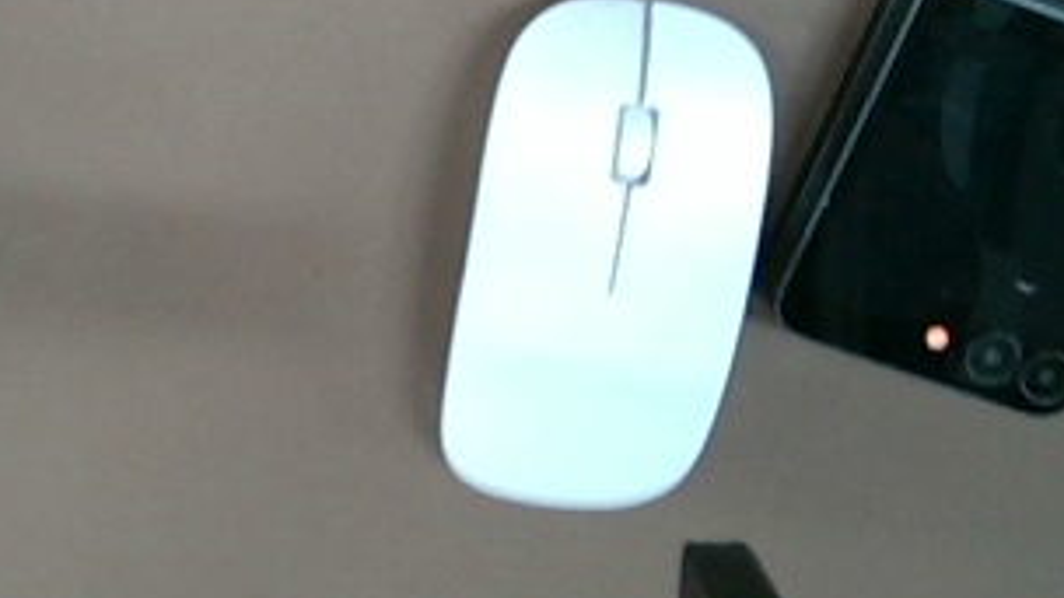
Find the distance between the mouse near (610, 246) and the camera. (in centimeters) ~26.7 cm
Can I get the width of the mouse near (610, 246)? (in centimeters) ~5.6 cm
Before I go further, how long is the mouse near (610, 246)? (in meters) ~0.109 m
